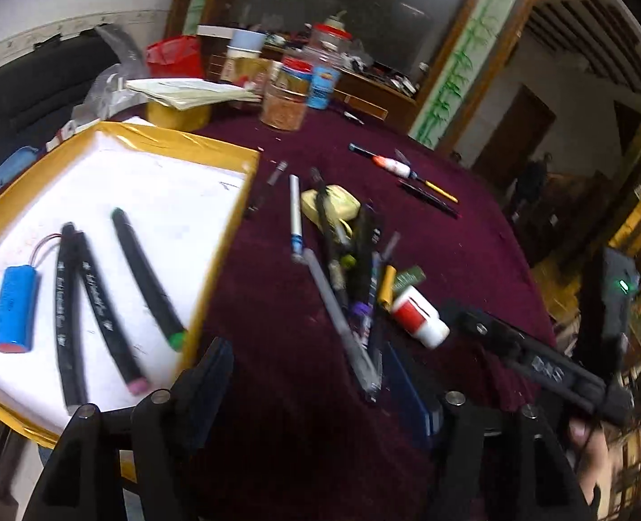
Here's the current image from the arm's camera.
Input: How far into the scene is the yellow tray seen at 221,247, counting from the camera?
(a) 186 mm
(b) 361 mm
Output: (a)
Input: Looking at this photo, what's the depth of the spot at 203,294?
(a) 254 mm
(b) 90 mm
(c) 151 mm
(d) 428 mm
Output: (c)
Input: Roughly how far is the spot at 244,99 from the yellow tray seen at 221,247 in the actual scene?
(a) 181 mm
(b) 362 mm
(c) 90 mm
Output: (b)
